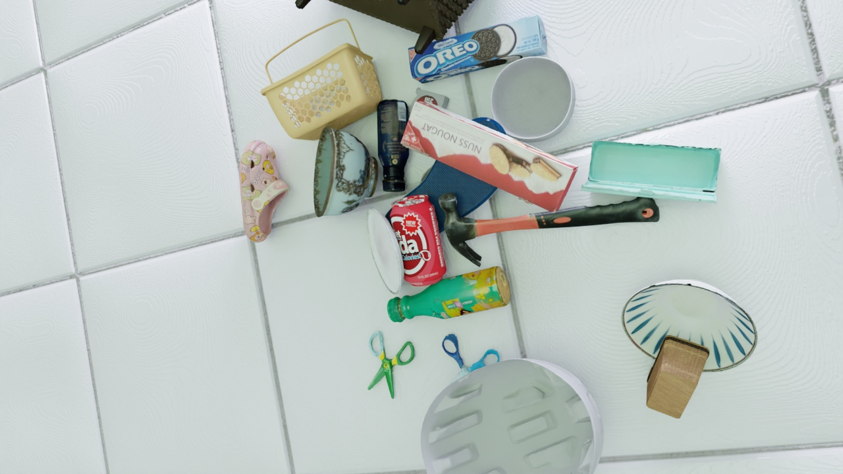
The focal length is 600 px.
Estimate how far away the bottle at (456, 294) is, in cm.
102.8
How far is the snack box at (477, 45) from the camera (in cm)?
101.0
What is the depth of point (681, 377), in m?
0.84
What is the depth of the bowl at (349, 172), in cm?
107.1
